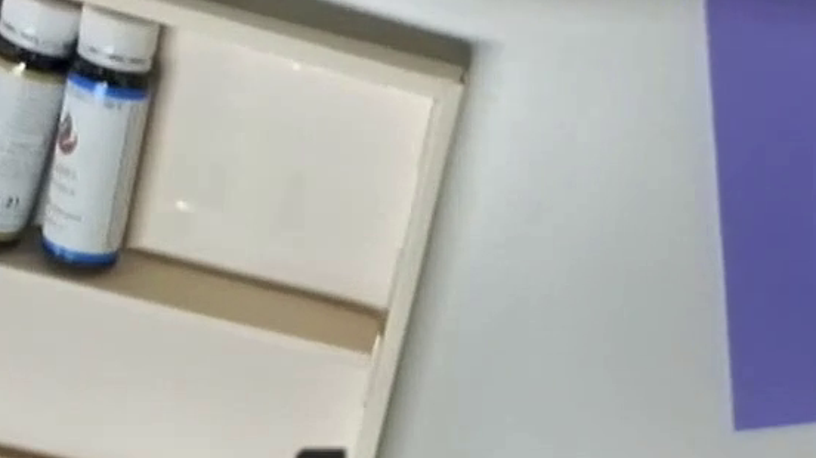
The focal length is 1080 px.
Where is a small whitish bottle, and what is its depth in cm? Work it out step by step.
Position in the image: (110, 83)
Edge pixels: (74, 266), (123, 16)
Size in the image = √((123 - 74)² + (266 - 16)²) = 255 px
Actual size ≈ 7.7 cm
Distance from the camera = focal length × actual size / size in the image = 1080 × 7.7 / 255 = 32.6 cm
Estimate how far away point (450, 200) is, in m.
0.347
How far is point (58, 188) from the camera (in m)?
0.328
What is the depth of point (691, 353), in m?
0.366
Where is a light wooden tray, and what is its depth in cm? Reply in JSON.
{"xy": [110, 401], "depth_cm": 38.2}
